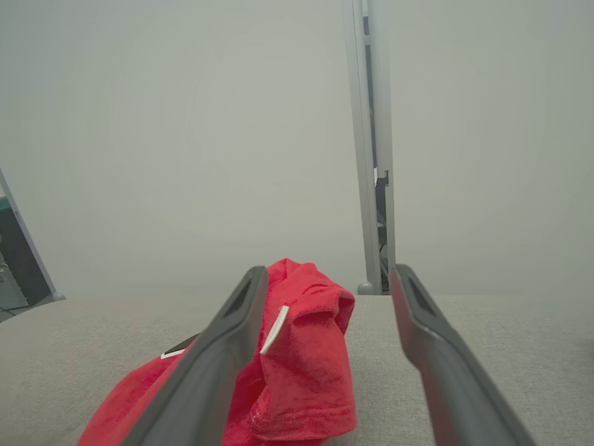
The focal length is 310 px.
range the spot at pixel [105, 300] to the garment @ [301, 365]: 52 cm
front-most of the garment @ [301, 365], the spot at pixel [36, 100]: the garment @ [301, 365]
distance between the spot at pixel [452, 271] and the spot at pixel [33, 29]: 107 cm
the spot at pixel [33, 29] observed depth: 69 cm
the spot at pixel [62, 305] camera range: 58 cm
lens-to-spot at pixel [105, 300] distance: 57 cm
the spot at pixel [292, 111] depth value: 63 cm
